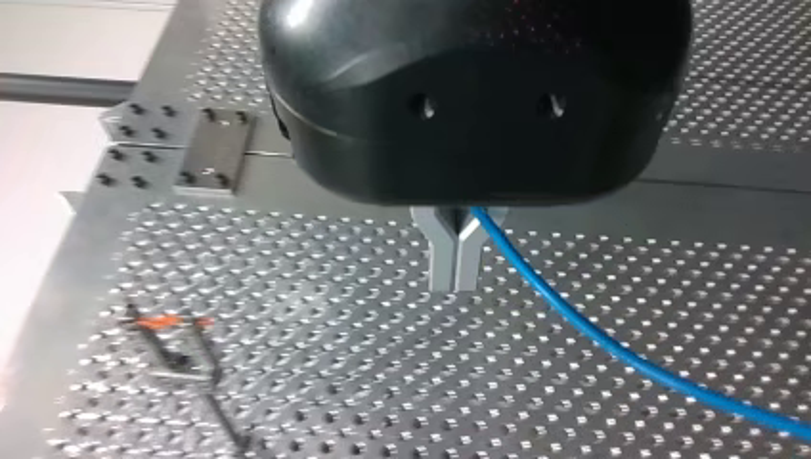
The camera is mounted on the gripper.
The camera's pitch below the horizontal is 53 degrees.
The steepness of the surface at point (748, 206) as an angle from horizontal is 0 degrees.
